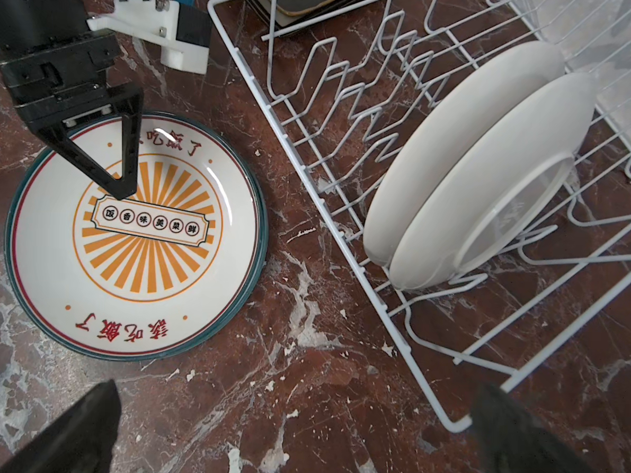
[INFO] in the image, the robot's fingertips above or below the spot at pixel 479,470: above
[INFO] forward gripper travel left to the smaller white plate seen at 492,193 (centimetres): 13.4
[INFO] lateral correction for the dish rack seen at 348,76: right
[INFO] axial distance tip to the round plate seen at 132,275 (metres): 0.186
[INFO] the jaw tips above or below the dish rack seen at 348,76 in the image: below
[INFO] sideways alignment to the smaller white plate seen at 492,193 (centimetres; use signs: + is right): 12.7
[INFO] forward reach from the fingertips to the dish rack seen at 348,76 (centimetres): 37.4
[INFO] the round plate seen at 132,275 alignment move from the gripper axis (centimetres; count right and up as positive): (-13.3, -10.9)
